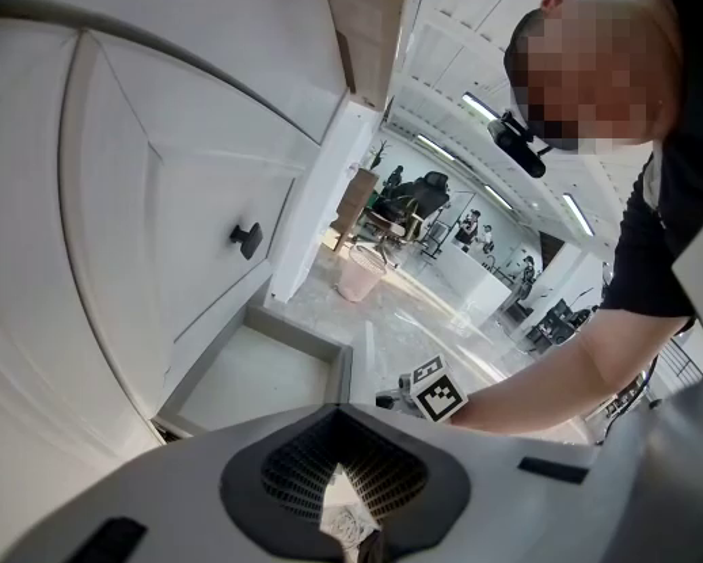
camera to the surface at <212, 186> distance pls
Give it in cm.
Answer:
10.5 centimetres, roughly.
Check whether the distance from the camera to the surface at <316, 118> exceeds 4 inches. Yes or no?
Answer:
Yes.
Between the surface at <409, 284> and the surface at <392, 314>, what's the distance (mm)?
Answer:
Looks like 937 millimetres.
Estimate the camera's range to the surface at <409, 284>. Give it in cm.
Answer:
The depth is 236.0 centimetres.
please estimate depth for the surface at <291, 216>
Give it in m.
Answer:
Its depth is about 0.307 metres.
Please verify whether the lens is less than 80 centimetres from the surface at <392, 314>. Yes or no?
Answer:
No.
